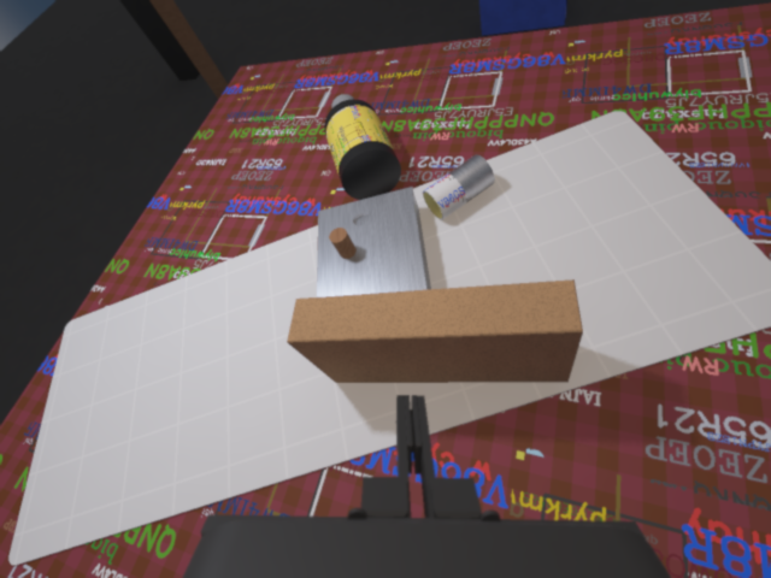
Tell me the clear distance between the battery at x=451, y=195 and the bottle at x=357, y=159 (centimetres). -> 4.1 cm
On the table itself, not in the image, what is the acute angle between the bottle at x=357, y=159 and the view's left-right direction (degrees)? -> 74 degrees
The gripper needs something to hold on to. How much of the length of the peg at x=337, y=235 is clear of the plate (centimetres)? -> 2.5 cm
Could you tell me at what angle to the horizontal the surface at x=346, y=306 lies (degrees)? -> 0 degrees
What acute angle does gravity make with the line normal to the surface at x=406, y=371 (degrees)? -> 90 degrees
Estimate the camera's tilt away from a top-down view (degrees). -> 35 degrees
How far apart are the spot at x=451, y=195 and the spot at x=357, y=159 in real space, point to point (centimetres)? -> 9.7 cm
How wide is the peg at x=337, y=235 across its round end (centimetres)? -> 1.6 cm
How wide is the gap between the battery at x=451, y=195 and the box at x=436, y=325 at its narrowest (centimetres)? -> 12.1 cm
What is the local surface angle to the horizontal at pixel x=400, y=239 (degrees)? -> 0 degrees
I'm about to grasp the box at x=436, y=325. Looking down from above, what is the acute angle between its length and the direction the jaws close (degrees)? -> 4 degrees
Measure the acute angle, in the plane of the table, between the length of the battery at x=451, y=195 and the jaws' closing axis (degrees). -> 33 degrees
